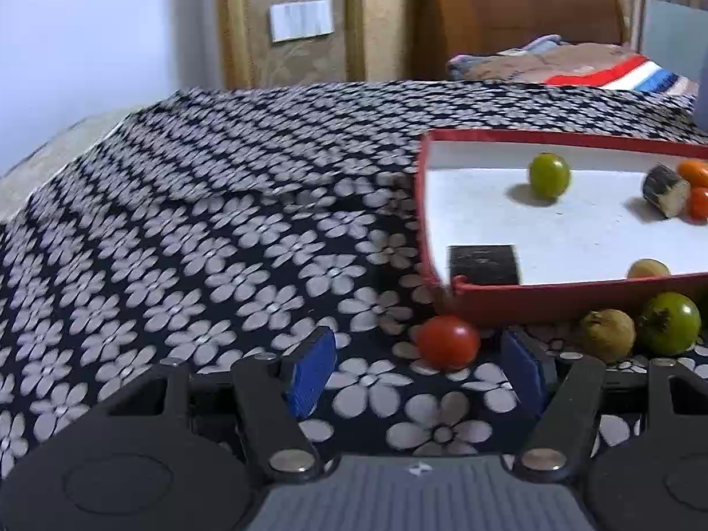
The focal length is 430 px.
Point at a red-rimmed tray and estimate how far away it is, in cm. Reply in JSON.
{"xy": [577, 247], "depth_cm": 27.3}
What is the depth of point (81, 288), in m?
0.224
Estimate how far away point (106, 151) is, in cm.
44.2
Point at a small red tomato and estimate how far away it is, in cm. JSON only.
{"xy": [446, 340], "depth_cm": 18.6}
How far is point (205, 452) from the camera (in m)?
0.058
